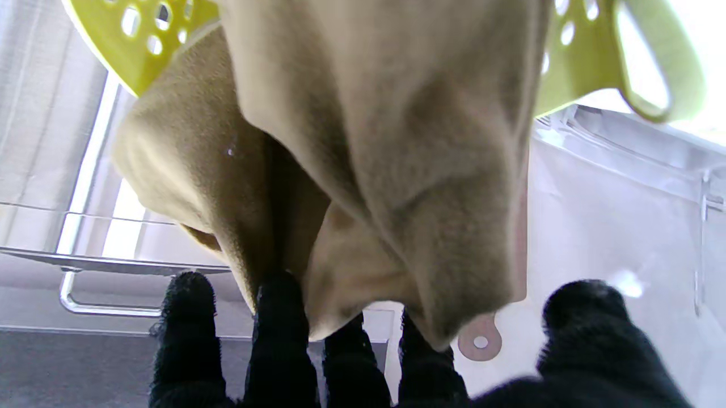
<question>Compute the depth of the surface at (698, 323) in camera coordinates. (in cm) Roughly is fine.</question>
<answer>approx. 59cm</answer>
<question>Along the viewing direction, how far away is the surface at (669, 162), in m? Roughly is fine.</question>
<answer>approx. 0.59m</answer>
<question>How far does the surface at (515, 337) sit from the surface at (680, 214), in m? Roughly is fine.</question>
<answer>approx. 0.52m</answer>
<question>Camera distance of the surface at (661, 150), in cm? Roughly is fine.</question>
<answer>approx. 58cm</answer>
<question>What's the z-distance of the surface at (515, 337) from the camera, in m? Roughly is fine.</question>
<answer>approx. 0.39m</answer>
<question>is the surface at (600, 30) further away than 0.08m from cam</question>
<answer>yes</answer>
